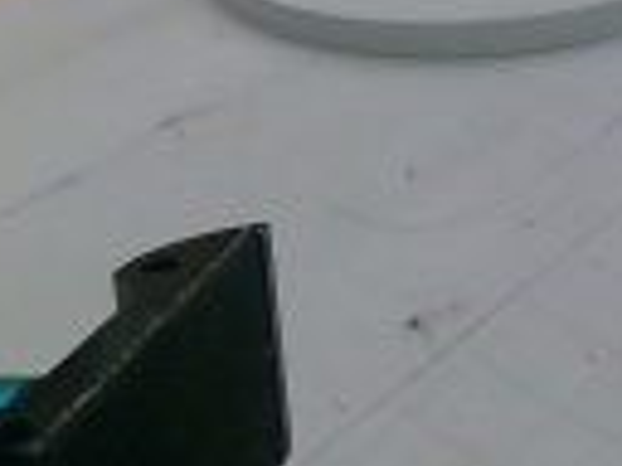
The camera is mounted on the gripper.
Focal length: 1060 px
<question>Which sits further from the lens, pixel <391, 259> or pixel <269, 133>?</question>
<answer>Pixel <269, 133></answer>
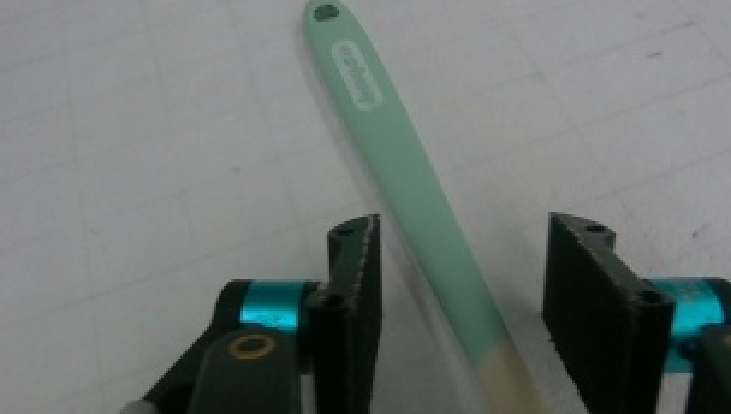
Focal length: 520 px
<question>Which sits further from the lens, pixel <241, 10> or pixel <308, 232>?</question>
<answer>Pixel <241, 10></answer>
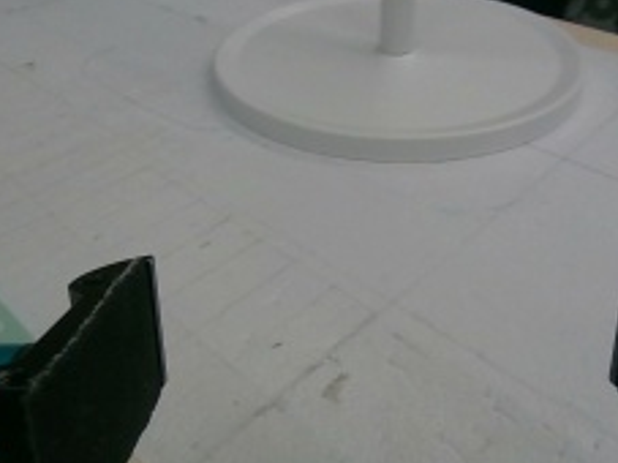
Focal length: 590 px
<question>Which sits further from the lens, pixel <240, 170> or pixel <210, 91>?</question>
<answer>Pixel <210, 91></answer>
